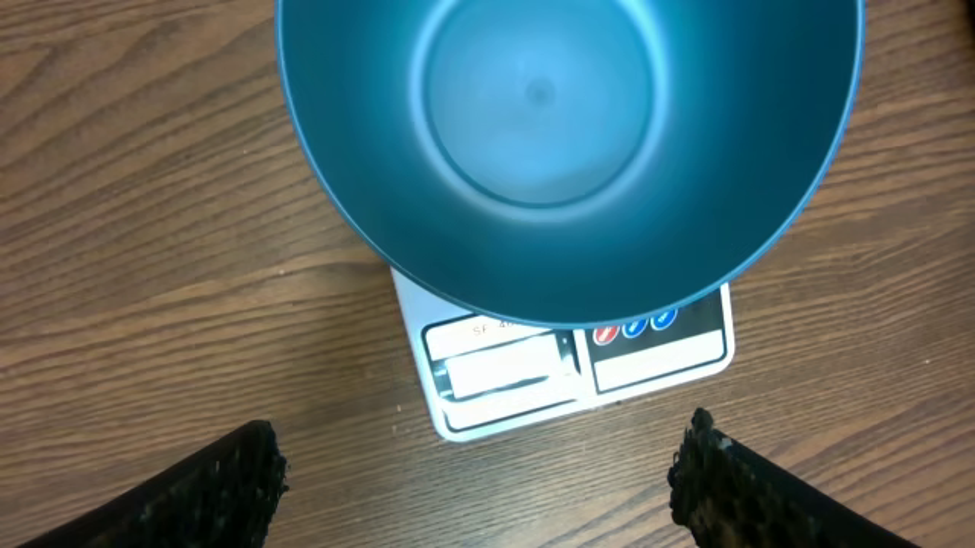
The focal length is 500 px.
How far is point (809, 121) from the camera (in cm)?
15.3
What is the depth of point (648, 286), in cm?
16.1
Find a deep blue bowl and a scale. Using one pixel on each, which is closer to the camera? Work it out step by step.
Deep blue bowl: at (570, 149), depth ≈ 20.6 cm
Scale: at (512, 375), depth ≈ 23.3 cm
Comparison: 20.6 < 23.3
Closer to the camera: deep blue bowl
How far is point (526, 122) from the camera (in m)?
0.204
